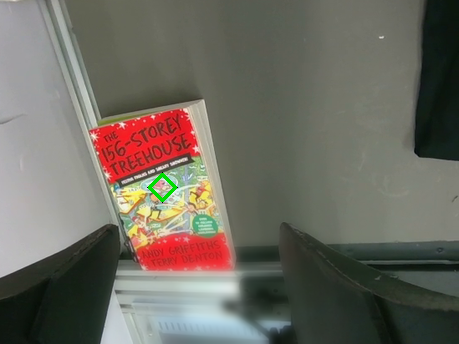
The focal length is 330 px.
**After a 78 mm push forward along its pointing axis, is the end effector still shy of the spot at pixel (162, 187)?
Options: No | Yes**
Yes

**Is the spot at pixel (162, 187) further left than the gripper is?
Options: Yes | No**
Yes

